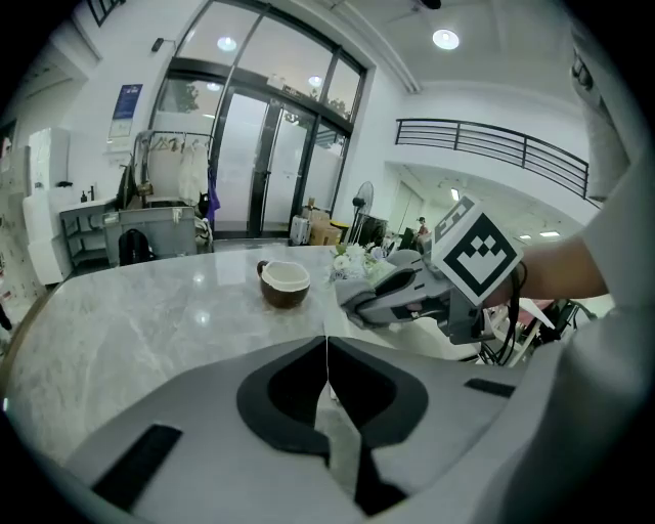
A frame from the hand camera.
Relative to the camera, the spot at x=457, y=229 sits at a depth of 10 centimetres.
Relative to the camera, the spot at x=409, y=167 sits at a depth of 333 centimetres.
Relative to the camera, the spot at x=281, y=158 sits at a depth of 230 centimetres.
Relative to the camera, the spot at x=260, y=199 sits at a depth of 241 centimetres.
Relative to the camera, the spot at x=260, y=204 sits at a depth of 245 centimetres.
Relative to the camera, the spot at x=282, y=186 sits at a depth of 255 centimetres.
